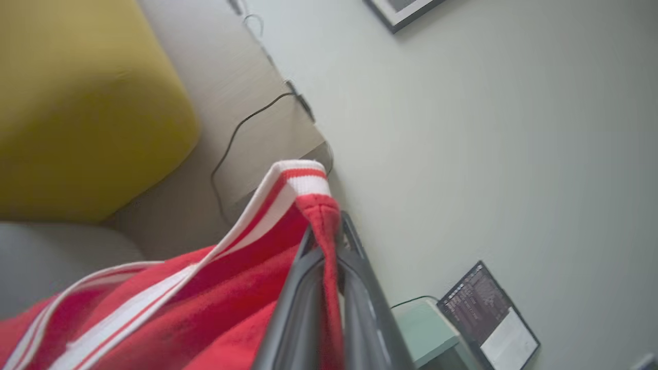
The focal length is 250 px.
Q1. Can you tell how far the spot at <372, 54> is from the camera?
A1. 95.3 cm

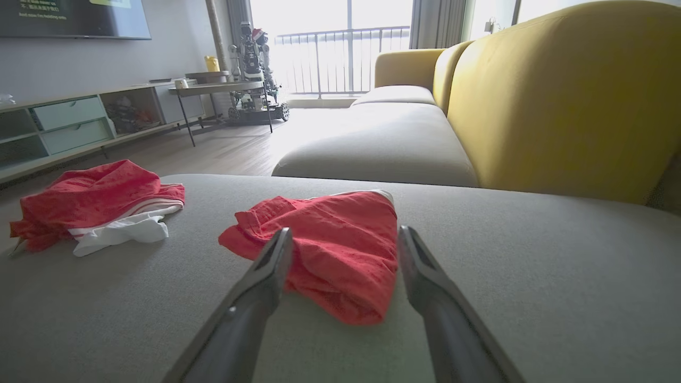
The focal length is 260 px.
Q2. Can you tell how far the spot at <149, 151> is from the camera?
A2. 223.5 cm

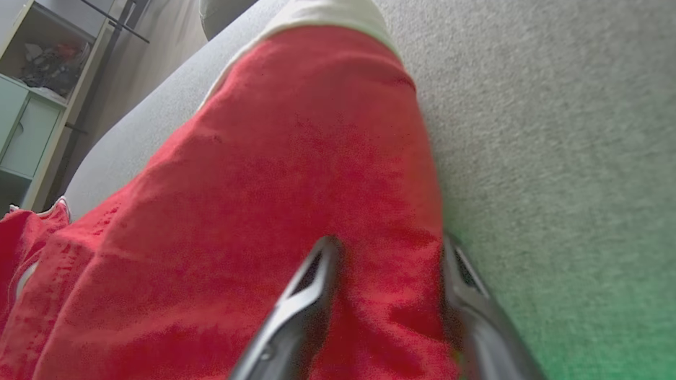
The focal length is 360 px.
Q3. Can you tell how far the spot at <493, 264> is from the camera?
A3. 10.1 cm

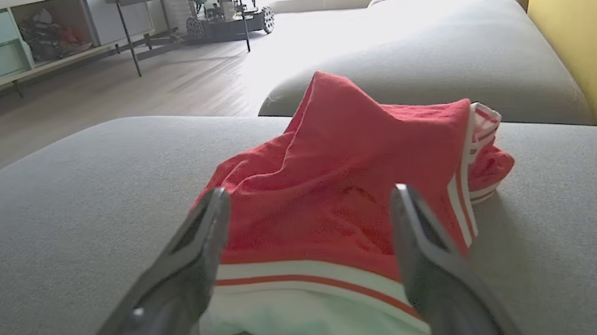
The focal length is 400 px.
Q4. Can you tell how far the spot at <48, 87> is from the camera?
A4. 245.4 cm

